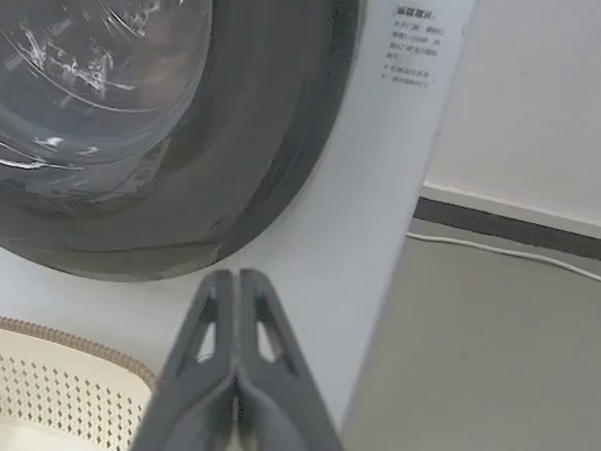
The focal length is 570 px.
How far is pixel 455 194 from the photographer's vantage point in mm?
1015

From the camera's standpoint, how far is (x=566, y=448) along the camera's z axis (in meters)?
0.712

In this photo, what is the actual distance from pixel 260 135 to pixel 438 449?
486mm

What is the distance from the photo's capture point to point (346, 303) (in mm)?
488

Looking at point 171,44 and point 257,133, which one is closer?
point 257,133

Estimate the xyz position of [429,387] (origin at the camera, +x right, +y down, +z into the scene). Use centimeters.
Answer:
(16.6, 21.2, 75.7)

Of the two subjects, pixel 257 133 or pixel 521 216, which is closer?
pixel 257 133

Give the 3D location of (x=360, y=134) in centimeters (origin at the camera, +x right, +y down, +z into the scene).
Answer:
(4.0, -6.2, 40.1)

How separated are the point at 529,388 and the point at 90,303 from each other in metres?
0.574

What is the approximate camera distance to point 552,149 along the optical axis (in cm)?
93.7

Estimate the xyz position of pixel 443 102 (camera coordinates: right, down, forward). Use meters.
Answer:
(0.088, -0.077, 0.377)

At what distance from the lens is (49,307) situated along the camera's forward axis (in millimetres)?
607

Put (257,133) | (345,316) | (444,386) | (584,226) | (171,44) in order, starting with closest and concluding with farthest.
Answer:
(257,133) < (171,44) < (345,316) < (444,386) < (584,226)

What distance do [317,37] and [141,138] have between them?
0.203 m

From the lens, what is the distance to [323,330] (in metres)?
0.513

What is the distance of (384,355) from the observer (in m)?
0.792

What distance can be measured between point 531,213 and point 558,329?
20.9cm

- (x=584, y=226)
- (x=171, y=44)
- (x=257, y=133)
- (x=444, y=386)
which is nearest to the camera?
(x=257, y=133)

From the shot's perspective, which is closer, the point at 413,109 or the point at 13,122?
the point at 413,109

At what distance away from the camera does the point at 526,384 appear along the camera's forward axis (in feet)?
2.574

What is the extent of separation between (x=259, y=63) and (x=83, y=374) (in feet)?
1.246

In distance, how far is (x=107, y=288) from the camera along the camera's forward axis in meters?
0.562
